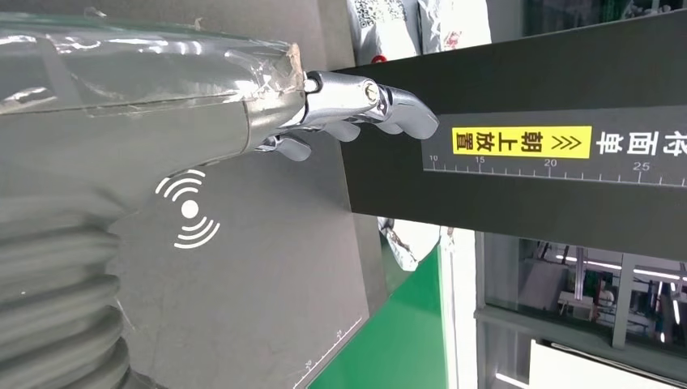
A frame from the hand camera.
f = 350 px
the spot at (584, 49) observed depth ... 21 cm.
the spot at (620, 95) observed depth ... 21 cm.
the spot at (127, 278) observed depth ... 21 cm.
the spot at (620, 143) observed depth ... 21 cm.
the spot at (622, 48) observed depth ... 20 cm.
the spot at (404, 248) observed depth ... 46 cm.
